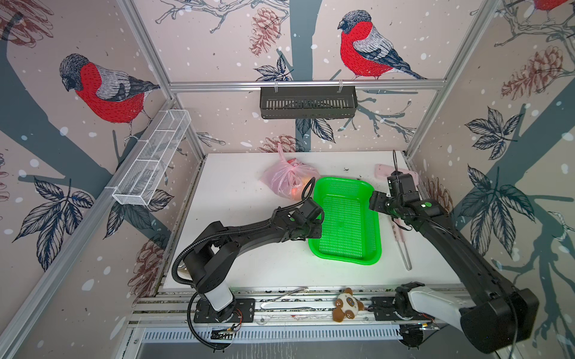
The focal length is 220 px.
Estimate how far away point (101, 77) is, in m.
0.658
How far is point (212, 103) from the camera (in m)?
1.068
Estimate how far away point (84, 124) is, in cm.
60.6
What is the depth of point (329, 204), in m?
1.032
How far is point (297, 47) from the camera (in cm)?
88.2
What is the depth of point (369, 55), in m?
0.903
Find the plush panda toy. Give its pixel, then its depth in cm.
(347, 305), 72.9 cm
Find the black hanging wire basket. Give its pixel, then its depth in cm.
(276, 102), 97.4 cm
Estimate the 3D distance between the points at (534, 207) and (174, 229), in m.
1.297
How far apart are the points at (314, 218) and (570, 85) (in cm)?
71.4
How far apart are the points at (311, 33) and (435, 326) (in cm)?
111.4
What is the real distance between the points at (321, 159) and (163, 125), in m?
0.797
